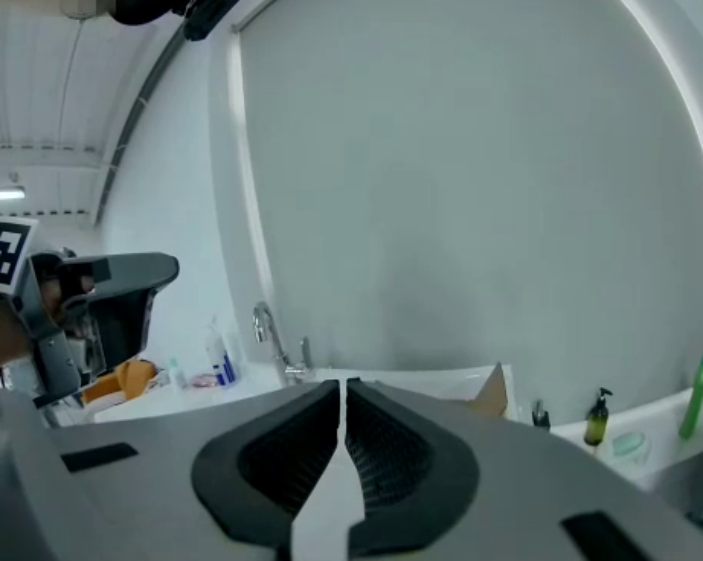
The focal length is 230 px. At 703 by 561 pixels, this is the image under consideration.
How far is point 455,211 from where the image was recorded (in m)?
0.55

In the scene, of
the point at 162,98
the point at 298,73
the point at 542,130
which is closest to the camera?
the point at 542,130

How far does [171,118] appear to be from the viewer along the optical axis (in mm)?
860

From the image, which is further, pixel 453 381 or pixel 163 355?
pixel 163 355

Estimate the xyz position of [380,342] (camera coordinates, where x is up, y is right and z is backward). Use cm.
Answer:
(-19.3, 9.0, -70.7)

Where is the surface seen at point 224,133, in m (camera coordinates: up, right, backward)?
(0.598, -0.521, -0.763)

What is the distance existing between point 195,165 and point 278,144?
0.36 metres

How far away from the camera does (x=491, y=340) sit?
0.56m

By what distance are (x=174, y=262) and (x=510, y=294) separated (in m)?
0.66

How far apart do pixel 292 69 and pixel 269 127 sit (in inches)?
10.33

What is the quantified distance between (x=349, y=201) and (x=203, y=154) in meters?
0.63

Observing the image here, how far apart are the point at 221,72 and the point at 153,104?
0.84m

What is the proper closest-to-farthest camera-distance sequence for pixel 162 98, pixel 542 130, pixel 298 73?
pixel 542 130, pixel 298 73, pixel 162 98

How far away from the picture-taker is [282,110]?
0.74 m

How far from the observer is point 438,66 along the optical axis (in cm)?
47.8

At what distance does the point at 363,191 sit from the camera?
654 millimetres

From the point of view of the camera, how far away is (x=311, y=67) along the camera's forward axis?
0.66m

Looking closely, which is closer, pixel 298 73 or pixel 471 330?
pixel 471 330

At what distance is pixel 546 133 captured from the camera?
0.40m

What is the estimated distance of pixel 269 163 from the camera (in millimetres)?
804

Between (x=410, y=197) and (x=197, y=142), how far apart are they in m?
0.89

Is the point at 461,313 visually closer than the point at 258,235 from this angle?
Yes

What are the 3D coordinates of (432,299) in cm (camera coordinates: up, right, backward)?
(-5.4, 22.1, -61.4)
